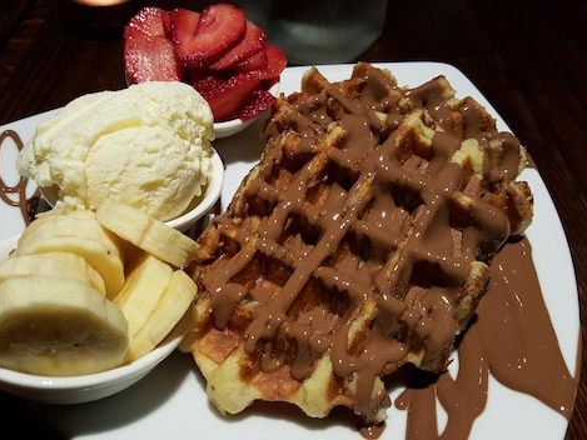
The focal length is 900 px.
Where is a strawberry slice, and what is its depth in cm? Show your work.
Location: (149, 49)
Edge pixels: (142, 9), (155, 80)
Size in pixels = sqrt((155 - 142)**2 + (80 - 9)**2) = 72 px
True size ~ 3.3 cm
Distance from the camera = focal length * true size / size in pixels = 900 * 3.3 / 72 = 41.2 cm
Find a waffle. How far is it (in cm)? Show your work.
Location: (353, 244)
Edge pixels: (220, 409), (471, 99)
Size in pixels = sqrt((471 - 220)**2 + (409 - 99)**2) = 399 px
True size ~ 13.9 cm
Distance from the camera = focal length * true size / size in pixels = 900 * 13.9 / 399 = 31.4 cm
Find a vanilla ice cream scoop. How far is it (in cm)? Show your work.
Location: (124, 149)
Edge pixels: (16, 164), (212, 139)
Size in pixels = sqrt((212 - 16)**2 + (164 - 139)**2) = 198 px
True size ~ 7.3 cm
Distance from the camera = focal length * true size / size in pixels = 900 * 7.3 / 198 = 33.2 cm
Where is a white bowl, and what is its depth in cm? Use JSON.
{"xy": [28, 381], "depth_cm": 27.3}
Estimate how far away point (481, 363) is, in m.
0.317
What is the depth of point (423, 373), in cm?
31.5
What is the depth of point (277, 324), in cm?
29.8
